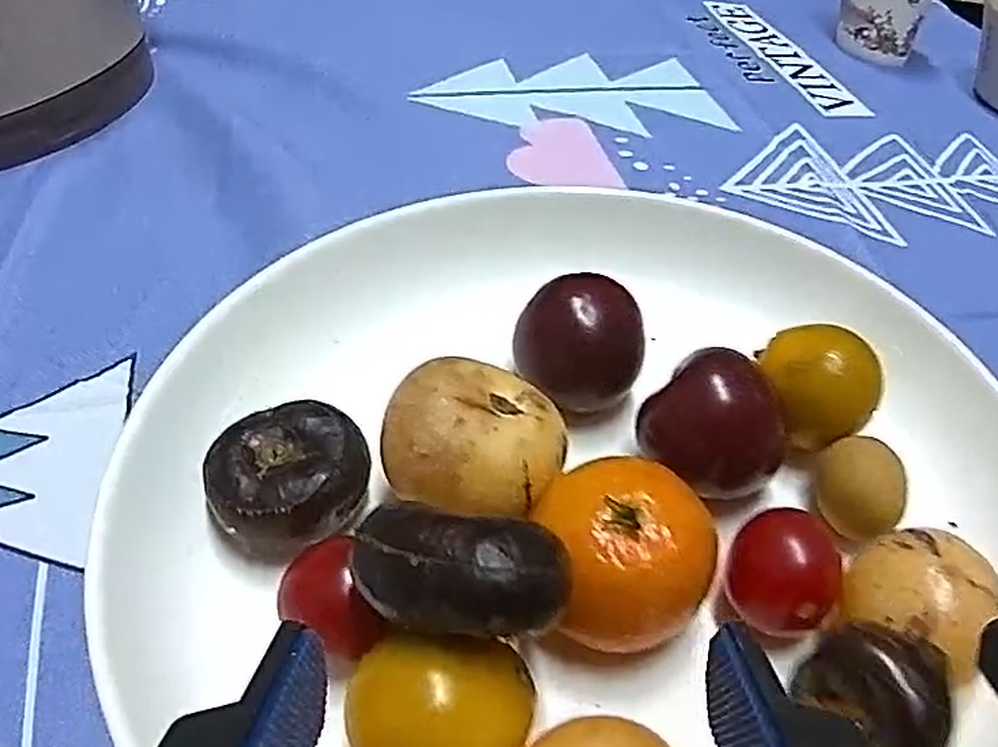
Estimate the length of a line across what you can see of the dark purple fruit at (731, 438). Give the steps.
Actual size ≈ 3.7 cm
Edge pixels: (670, 379), (770, 476)
Apparent size = √((770 - 670)² + (476 - 379)²) = 139 px
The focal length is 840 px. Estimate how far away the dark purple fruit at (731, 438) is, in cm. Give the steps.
Depth = focal length · actual size / apparent size = 840 · 3.7 / 139 = 22.4 cm
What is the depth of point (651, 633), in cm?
18.2
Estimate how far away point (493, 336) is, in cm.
26.9
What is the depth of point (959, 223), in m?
0.356
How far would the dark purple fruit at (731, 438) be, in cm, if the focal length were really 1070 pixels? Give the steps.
Depth = focal length · actual size / apparent size = 1070 · 3.7 / 139 = 28.5 cm
